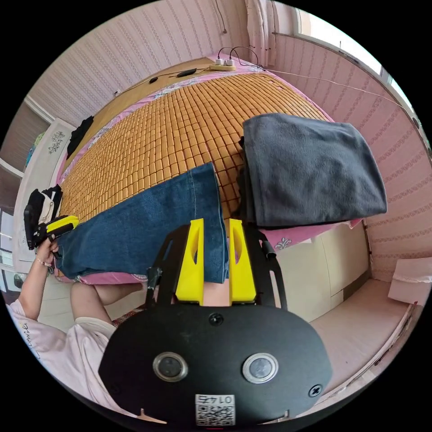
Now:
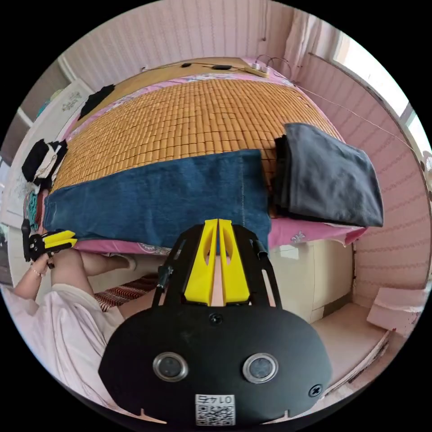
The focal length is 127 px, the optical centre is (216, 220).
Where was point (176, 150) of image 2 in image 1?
[146, 181]
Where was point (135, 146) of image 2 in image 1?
[114, 183]
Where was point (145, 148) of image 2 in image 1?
[121, 184]
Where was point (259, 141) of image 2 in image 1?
[225, 147]
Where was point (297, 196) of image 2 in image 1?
[264, 207]
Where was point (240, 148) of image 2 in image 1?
[204, 162]
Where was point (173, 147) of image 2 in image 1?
[144, 178]
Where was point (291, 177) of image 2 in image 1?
[253, 188]
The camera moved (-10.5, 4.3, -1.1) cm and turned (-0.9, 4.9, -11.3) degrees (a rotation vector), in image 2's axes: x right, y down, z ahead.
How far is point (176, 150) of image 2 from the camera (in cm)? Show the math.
In image 1: (146, 181)
Lens distortion: too large to triangulate
Depth by eye ≈ 37.1 cm
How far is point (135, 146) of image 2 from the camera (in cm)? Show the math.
In image 1: (114, 183)
Lens distortion: too large to triangulate
Depth by eye ≈ 39.3 cm
